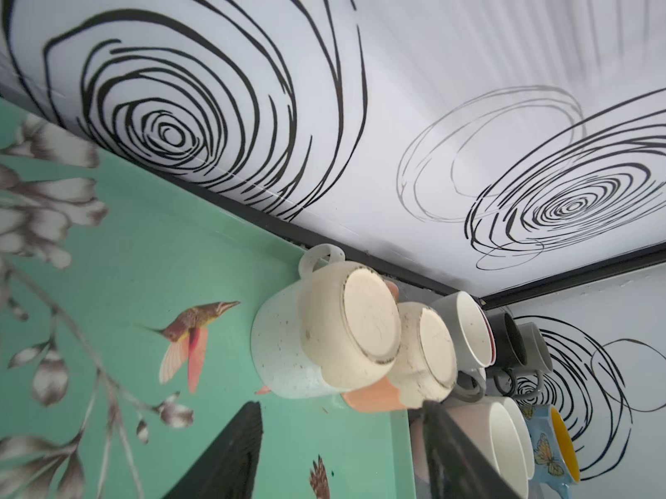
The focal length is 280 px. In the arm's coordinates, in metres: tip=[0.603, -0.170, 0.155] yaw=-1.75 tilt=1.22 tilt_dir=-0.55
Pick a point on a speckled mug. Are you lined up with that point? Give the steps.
Speckled mug: pixel (287, 346)
Where the gripper would land if lowered vertically: (188, 431)
Offset right in the image ~ 0.034 m
Offset up in the image ~ 0.047 m
Image right, in the arm's axes = (cos(yaw), sin(yaw)) = (cos(-1.75), sin(-1.75)) = (-0.178, -0.984)
Image up, in the arm's axes = (-sin(yaw), cos(yaw)) = (0.984, -0.178)
Move = offset right * image right + offset up * image up = 0.034 * (-0.178, -0.984) + 0.047 * (0.984, -0.178) = (0.040, -0.042) m
New position = tip + move = (0.603, -0.170) + (0.040, -0.042) = (0.643, -0.212) m
Length of the move = sqrt(0.040**2 + (-0.042)**2) = 0.058 m
Lined up (within 0.02 m)? 0.058 >= 0.02, so no
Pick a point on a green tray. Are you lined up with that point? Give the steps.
Green tray: pixel (140, 259)
Where the gripper would land if lowered vertically: (188, 431)
Offset right in the image ~ -0.060 m
Offset up in the image ~ 0.092 m
Image right, in the arm's axes = (cos(yaw), sin(yaw)) = (cos(-1.75), sin(-1.75)) = (-0.178, -0.984)
Image up, in the arm's axes = (-sin(yaw), cos(yaw)) = (0.984, -0.178)
Move = offset right * image right + offset up * image up = -0.060 * (-0.178, -0.984) + 0.092 * (0.984, -0.178) = (0.101, 0.043) m
New position = tip + move = (0.603, -0.170) + (0.101, 0.043) = (0.704, -0.127) m
Length of the move = sqrt(0.101**2 + 0.043**2) = 0.110 m
Lined up (within 0.02 m)? 0.110 >= 0.02, so no
